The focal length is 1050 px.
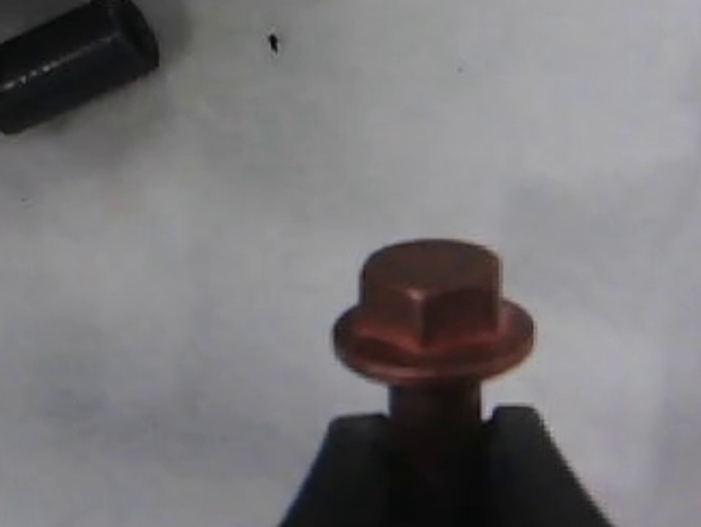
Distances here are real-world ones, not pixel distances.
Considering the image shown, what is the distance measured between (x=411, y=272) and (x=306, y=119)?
10.0cm

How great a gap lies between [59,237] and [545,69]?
0.324ft

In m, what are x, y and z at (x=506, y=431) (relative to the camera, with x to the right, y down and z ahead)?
(0.016, 0.017, 0.110)

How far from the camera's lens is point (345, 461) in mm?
106

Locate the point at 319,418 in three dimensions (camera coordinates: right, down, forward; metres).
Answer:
(-0.006, 0.029, 0.204)

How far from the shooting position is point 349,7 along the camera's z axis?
0.637 ft

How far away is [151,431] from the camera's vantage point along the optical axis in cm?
21.2

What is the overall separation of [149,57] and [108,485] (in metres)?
0.083

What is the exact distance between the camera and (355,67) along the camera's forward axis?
0.194 m

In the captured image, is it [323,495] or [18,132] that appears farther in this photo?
[18,132]

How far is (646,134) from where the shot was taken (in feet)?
0.603

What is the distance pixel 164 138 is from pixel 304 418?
0.194ft

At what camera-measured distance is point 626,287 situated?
7.41 inches

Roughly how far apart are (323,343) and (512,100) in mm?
58

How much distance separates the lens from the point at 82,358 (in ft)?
0.695

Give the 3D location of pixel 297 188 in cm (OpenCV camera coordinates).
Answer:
(-1.0, -1.4, 19.9)

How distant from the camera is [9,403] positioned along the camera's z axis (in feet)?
0.709

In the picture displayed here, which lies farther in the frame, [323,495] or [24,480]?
[24,480]

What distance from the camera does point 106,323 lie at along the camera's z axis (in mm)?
210

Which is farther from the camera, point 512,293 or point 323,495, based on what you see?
point 512,293

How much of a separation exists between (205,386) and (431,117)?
0.067 m
